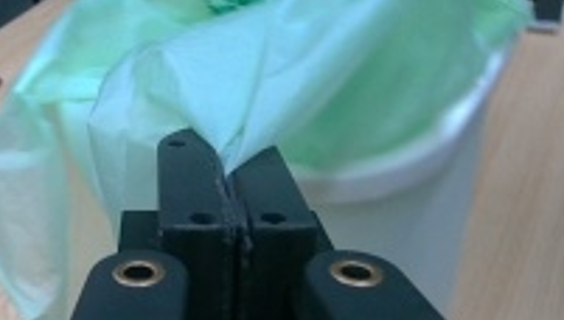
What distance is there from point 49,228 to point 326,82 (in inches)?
4.06

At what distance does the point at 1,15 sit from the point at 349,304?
2543mm

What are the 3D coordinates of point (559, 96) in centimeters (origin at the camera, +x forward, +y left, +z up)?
(43.3, -17.4, 4.0)

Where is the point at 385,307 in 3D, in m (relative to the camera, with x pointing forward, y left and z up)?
(0.071, -0.011, -0.016)

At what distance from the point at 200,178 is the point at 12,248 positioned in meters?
0.117

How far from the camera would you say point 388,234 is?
0.535 feet

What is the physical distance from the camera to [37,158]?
0.577ft

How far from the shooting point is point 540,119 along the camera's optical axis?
41.6 centimetres

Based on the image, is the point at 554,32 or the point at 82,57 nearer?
the point at 82,57

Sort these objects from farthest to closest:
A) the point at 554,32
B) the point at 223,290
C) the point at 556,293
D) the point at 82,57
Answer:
1. the point at 554,32
2. the point at 556,293
3. the point at 82,57
4. the point at 223,290

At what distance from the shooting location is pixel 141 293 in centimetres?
6.9

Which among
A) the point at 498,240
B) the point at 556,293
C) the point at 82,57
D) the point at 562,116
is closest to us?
the point at 82,57

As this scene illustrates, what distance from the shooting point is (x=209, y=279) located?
0.084 meters

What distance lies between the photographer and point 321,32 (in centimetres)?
13.5

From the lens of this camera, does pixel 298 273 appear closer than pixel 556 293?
Yes

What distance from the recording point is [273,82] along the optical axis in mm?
126

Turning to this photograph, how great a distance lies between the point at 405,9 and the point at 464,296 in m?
0.200

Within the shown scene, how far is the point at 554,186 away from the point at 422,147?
0.826ft

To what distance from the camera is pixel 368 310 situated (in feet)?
0.230

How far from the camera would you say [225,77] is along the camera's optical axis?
5.12 inches

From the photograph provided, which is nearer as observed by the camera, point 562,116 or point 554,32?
point 562,116

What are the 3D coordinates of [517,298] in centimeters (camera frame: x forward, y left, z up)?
(30.7, -10.7, -6.5)

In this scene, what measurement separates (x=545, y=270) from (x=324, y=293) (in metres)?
0.277
